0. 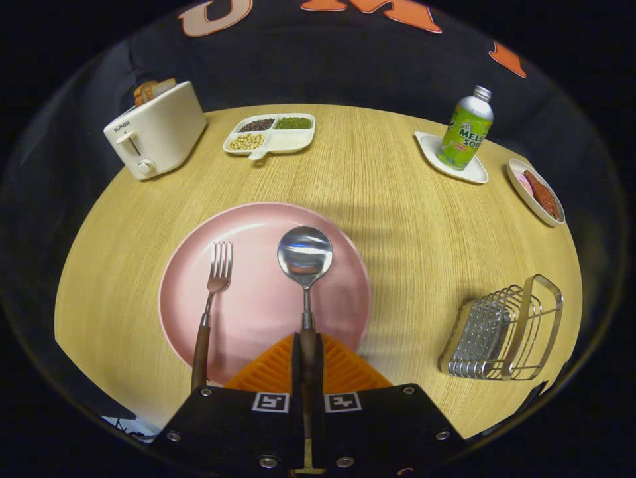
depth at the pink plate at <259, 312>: 19.5 cm
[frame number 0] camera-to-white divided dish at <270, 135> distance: 34.6 cm
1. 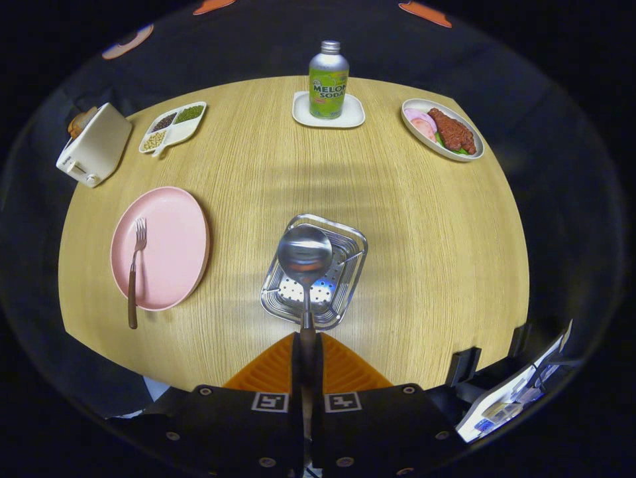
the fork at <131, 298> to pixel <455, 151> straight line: 62.5 cm
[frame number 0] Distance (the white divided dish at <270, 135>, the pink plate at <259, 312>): 33.3 cm
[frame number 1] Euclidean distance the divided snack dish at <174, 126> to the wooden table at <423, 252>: 56.1 cm
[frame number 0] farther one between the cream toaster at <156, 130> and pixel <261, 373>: the cream toaster at <156, 130>
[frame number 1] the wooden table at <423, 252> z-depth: 29.0 cm
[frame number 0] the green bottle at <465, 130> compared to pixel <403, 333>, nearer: pixel <403, 333>
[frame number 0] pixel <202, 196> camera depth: 28.6 cm
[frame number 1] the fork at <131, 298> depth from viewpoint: 21.6 cm
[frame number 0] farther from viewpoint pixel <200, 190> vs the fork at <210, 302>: pixel <200, 190>
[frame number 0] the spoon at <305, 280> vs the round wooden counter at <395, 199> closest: the spoon
